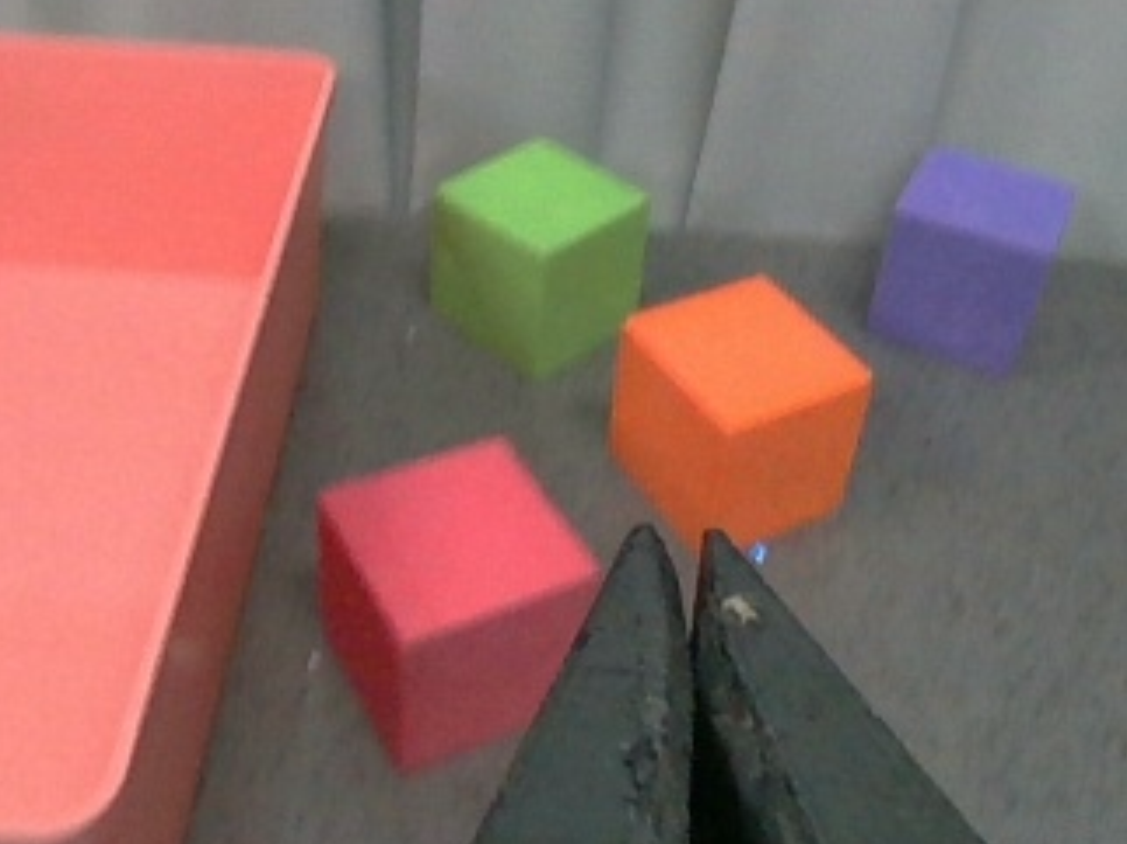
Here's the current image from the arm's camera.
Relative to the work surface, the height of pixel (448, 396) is 0.0 centimeters.
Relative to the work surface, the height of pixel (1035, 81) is 8.9 centimeters.
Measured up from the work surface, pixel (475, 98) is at 6.7 centimeters.
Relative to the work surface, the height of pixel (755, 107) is 7.3 centimeters.
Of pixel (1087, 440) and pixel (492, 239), pixel (1087, 440) is lower.
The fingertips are 26.6 centimeters off the work surface.
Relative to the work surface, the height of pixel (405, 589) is 6.2 centimeters.
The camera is 33.9 centimeters above the work surface.
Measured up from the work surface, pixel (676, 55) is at 8.6 centimeters.
